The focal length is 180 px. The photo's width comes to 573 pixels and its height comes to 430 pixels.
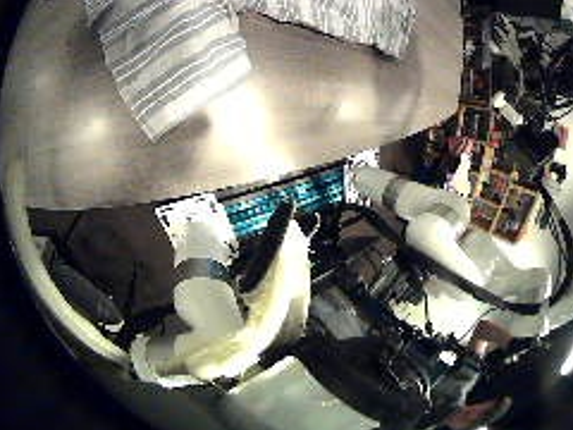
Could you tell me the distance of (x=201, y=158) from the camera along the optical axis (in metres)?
0.249

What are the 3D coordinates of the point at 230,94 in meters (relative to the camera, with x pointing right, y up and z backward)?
(-0.086, 0.157, -0.211)

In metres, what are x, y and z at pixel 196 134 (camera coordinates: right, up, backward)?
(-0.130, 0.100, -0.227)

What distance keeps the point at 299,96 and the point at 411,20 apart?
0.375 m

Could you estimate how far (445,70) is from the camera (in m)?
0.325

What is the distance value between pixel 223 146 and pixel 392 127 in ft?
1.270

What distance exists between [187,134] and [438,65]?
716 mm

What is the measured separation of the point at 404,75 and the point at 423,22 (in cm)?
21.5

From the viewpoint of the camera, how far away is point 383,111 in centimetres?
31.8

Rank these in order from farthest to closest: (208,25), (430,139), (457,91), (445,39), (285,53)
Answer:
(430,139) > (457,91) > (445,39) > (285,53) > (208,25)

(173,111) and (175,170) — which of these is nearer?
(173,111)

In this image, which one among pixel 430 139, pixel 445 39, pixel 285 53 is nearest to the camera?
pixel 285 53

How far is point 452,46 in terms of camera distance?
0.903 ft

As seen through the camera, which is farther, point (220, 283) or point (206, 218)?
point (206, 218)

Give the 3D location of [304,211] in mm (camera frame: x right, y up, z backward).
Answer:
(48, 9, -501)

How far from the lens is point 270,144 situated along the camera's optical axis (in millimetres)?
274

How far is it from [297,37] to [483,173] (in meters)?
2.389

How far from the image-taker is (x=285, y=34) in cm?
17.7

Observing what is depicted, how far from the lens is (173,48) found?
0.140 m

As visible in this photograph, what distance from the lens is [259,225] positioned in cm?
46.7

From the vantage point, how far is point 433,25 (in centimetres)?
21.0

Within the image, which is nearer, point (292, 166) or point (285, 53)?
point (285, 53)

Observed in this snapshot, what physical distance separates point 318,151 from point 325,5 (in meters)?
0.266
